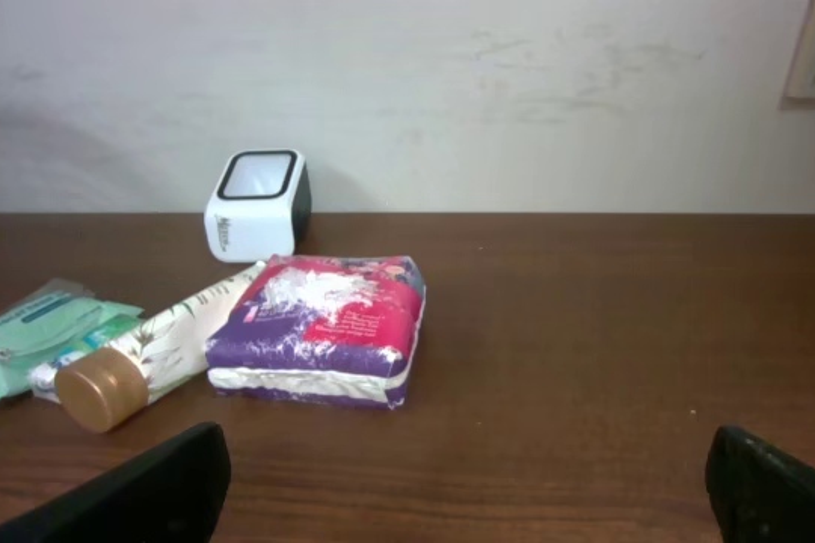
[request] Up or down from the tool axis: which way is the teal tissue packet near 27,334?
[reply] You'd move down.
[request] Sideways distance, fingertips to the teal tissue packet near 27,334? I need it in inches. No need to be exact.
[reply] Close to 12 in to the left.
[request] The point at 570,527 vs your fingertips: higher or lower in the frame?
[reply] In the frame, the point at 570,527 appears lower than the fingertips.
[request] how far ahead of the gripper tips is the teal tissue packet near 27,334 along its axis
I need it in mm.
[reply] 216 mm along the approach axis.
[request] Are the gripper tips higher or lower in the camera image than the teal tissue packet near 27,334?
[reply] In the camera image, the gripper tips appear lower than the teal tissue packet near 27,334.
